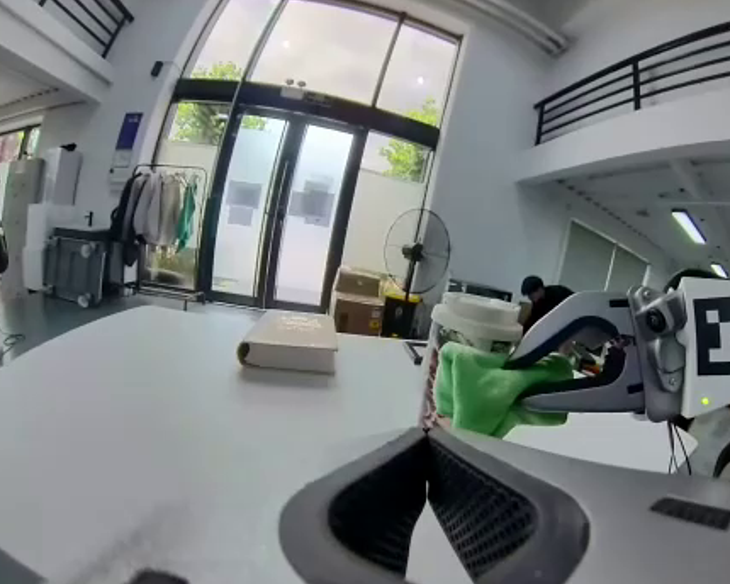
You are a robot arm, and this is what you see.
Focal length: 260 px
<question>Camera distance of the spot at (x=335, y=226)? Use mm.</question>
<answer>3175mm.</answer>
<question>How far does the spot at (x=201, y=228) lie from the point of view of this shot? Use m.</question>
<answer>2.934m.</answer>
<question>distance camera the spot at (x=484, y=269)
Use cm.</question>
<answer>318.4cm.</answer>
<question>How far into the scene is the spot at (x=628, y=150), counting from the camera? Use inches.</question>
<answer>53.4in.</answer>
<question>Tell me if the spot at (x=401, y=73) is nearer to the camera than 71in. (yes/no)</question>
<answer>No.</answer>
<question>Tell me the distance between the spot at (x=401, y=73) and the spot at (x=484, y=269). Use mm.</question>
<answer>2945mm.</answer>
